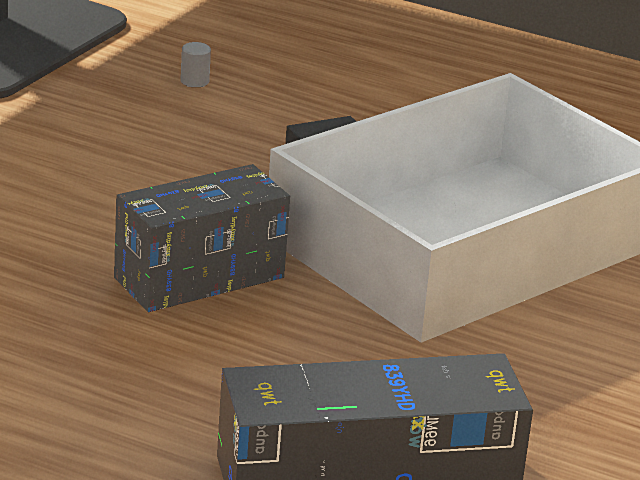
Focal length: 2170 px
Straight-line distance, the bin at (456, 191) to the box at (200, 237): 0.29 meters.
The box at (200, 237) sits 1.61 meters from the camera.
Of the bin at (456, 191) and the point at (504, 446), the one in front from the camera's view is the point at (504, 446).
